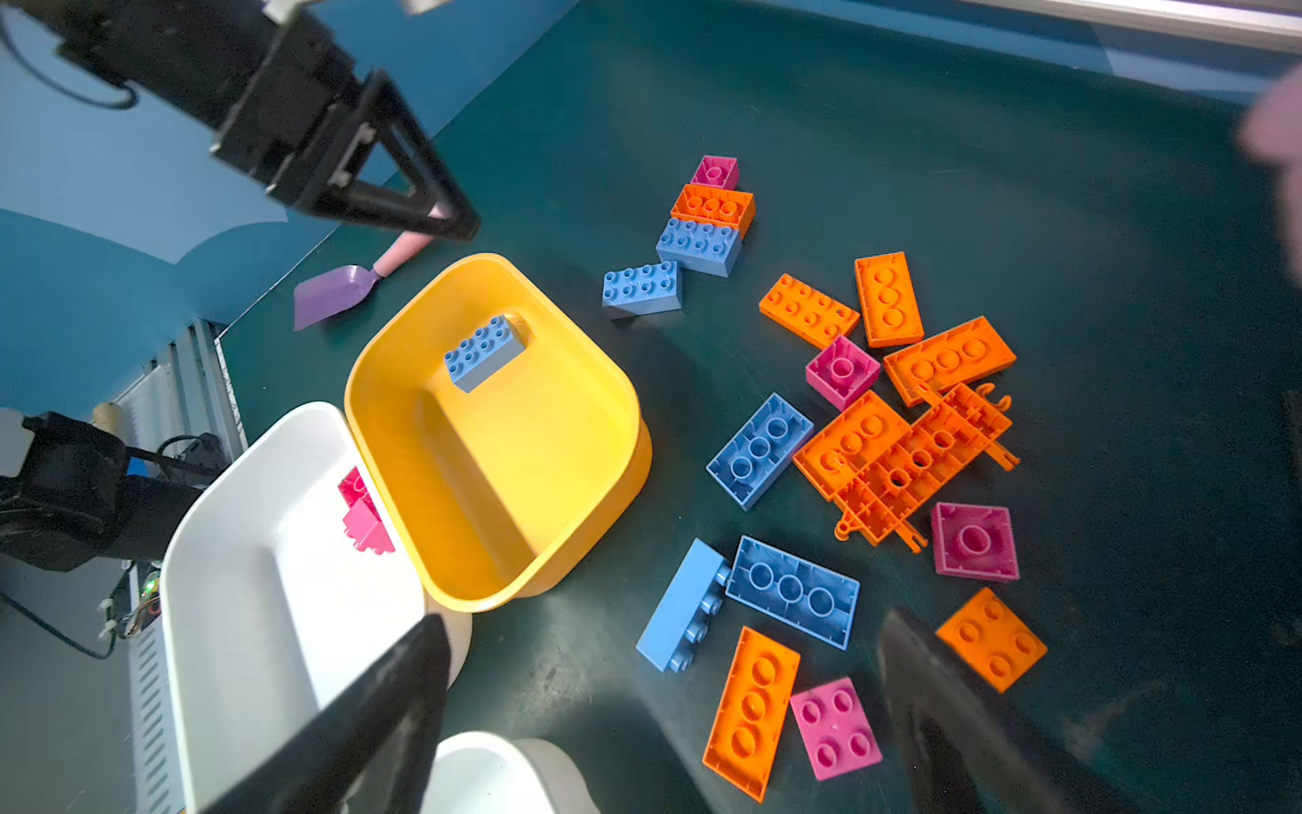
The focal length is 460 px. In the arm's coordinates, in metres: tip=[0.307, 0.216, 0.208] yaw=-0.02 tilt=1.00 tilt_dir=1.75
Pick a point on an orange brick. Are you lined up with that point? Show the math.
Orange brick: pixel (761, 676)
Going straight down, the gripper lands at: (744, 641)
Offset right in the image ≈ 0.007 m
Offset up in the image ≈ -0.015 m
Image right, in the arm's axes = (cos(yaw), sin(yaw)) = (cos(-0.02), sin(-0.02)) = (1.000, -0.020)
Image up, in the arm's axes = (-sin(yaw), cos(yaw)) = (0.020, 1.000)
Move = offset right · image right + offset up · image up = 0.007 · (1.000, -0.020) + (-0.015) · (0.020, 1.000) = (0.007, -0.015) m
Goal = tip + move = (0.307, 0.216) + (0.007, -0.015) = (0.314, 0.201) m
Length of the move = √(0.007² + (-0.015)²) = 0.017 m
Lined up (within 0.02 m)? 0.017 < 0.02, so yes
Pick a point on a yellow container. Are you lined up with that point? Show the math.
Yellow container: pixel (508, 470)
Going straight down, the gripper lands at: (744, 641)
Offset right in the image ≈ -0.172 m
Offset up in the image ≈ 0.111 m
Image right, in the arm's axes = (cos(yaw), sin(yaw)) = (cos(-0.02), sin(-0.02)) = (1.000, -0.020)
Image up, in the arm's axes = (-sin(yaw), cos(yaw)) = (0.020, 1.000)
Move = offset right · image right + offset up · image up = -0.172 · (1.000, -0.020) + 0.111 · (0.020, 1.000) = (-0.170, 0.114) m
Goal = tip + move = (0.307, 0.216) + (-0.170, 0.114) = (0.137, 0.330) m
Length of the move = √((-0.170)² + 0.114²) = 0.205 m
Lined up (within 0.02 m)? 0.205 ≥ 0.02, so no
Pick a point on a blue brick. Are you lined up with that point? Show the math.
Blue brick: pixel (748, 464)
Going straight down, the gripper lands at: (744, 641)
Offset right in the image ≈ 0.011 m
Offset up in the image ≈ 0.091 m
Image right, in the arm's axes = (cos(yaw), sin(yaw)) = (cos(-0.02), sin(-0.02)) = (1.000, -0.020)
Image up, in the arm's axes = (-sin(yaw), cos(yaw)) = (0.020, 1.000)
Move = offset right · image right + offset up · image up = 0.011 · (1.000, -0.020) + 0.091 · (0.020, 1.000) = (0.013, 0.091) m
Goal = tip + move = (0.307, 0.216) + (0.013, 0.091) = (0.320, 0.307) m
Length of the move = √(0.013² + 0.091²) = 0.092 m
Lined up (within 0.02 m)? 0.092 ≥ 0.02, so no
